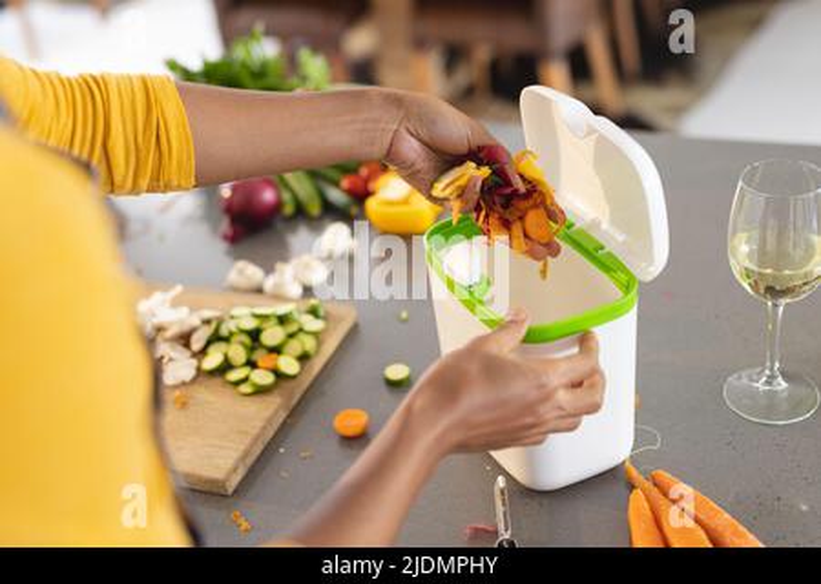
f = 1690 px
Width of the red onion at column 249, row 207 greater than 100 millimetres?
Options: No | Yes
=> No
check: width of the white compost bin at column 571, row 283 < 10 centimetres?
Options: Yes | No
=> No
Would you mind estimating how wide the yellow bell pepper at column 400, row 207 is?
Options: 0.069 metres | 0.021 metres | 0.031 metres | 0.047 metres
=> 0.069 metres
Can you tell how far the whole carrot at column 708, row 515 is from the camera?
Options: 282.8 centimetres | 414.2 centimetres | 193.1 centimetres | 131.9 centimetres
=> 131.9 centimetres
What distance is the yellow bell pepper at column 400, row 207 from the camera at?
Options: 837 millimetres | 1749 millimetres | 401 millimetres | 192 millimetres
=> 1749 millimetres
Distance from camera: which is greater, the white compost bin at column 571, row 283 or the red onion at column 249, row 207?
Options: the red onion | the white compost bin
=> the red onion
